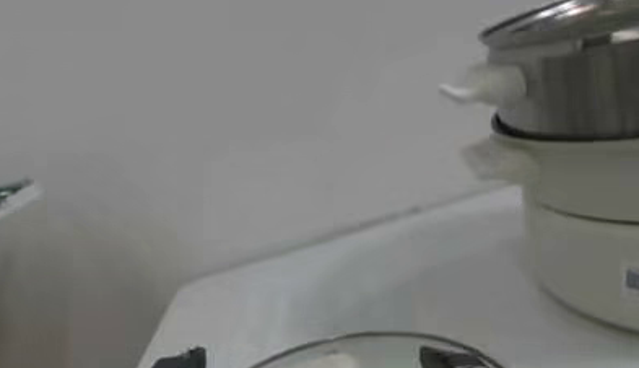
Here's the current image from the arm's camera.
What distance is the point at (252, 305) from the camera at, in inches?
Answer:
24.1 inches.
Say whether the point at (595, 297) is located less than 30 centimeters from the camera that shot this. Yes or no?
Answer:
No.
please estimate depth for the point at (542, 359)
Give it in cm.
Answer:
38.1 centimeters.
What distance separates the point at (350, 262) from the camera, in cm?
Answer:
64.9 centimeters.
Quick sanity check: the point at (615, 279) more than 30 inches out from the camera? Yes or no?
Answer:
No.
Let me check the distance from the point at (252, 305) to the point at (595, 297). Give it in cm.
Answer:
36.3 centimeters.
